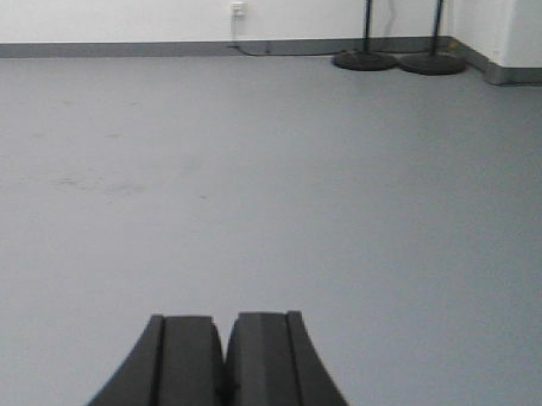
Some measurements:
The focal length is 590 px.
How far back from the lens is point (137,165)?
The camera is 91.7 inches from point (137,165).
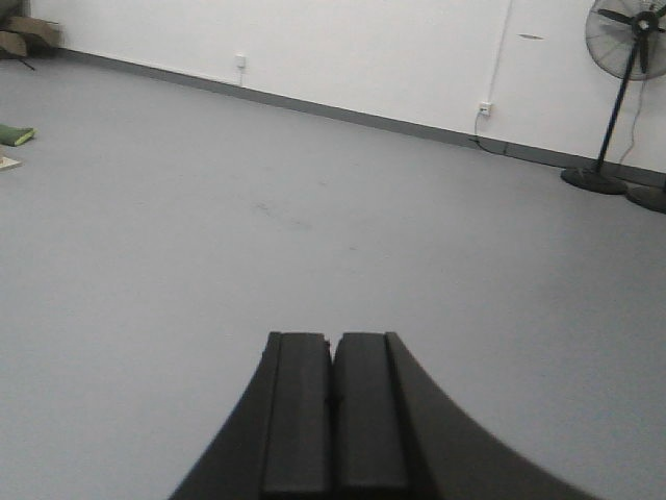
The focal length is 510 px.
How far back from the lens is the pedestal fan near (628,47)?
The camera is 126.5 inches from the pedestal fan near (628,47).
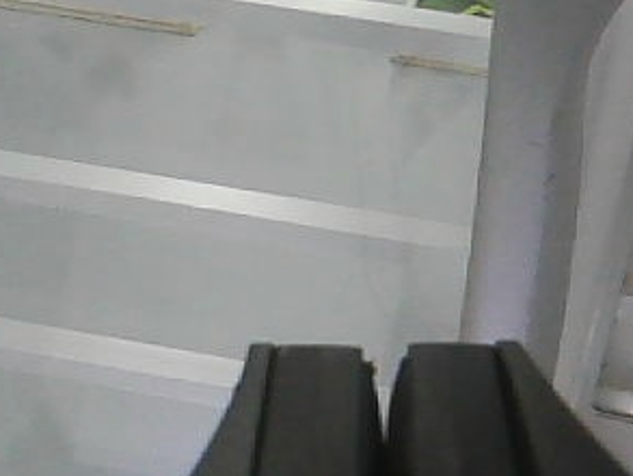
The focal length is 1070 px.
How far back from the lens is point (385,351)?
The camera is 15.4 inches from point (385,351).
